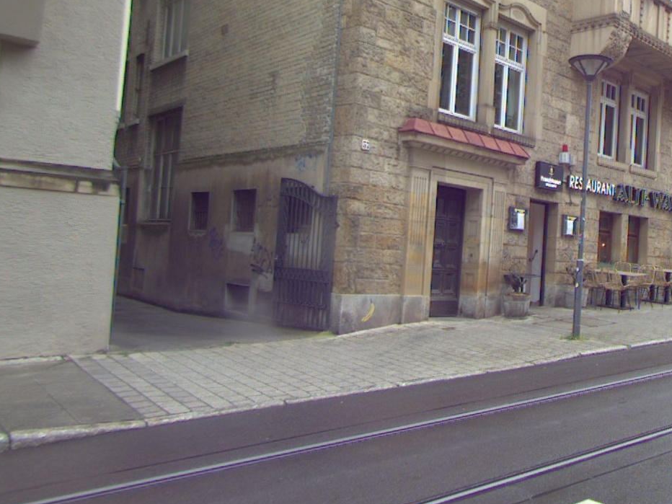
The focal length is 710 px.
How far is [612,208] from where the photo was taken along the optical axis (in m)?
15.9

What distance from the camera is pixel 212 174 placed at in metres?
14.5

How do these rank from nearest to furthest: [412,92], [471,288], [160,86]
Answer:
[412,92], [471,288], [160,86]

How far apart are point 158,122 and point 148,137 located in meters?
0.66

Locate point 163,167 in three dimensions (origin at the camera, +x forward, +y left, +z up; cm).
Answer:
(1745, 393, 191)

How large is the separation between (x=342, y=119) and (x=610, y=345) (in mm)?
5132

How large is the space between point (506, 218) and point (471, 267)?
1273mm

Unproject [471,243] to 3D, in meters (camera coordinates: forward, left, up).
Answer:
(12.71, -2.47, 0.14)

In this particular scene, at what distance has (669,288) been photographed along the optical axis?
16732mm

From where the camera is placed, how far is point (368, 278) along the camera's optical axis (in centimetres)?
1121

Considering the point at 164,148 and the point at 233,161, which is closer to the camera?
the point at 233,161

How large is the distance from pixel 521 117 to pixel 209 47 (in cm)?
661

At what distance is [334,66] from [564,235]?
251 inches

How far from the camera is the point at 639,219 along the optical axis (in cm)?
1666

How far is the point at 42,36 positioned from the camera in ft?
28.4

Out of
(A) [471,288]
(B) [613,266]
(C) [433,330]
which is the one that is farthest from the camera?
(B) [613,266]

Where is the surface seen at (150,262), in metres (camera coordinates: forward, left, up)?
(17.11, 4.11, -0.22)

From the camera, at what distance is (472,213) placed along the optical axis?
12.7 m

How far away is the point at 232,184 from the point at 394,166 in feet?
12.6

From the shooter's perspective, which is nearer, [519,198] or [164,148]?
[519,198]

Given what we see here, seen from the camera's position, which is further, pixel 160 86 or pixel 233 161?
pixel 160 86

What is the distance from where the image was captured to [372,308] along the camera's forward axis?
11250mm

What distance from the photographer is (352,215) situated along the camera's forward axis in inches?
429
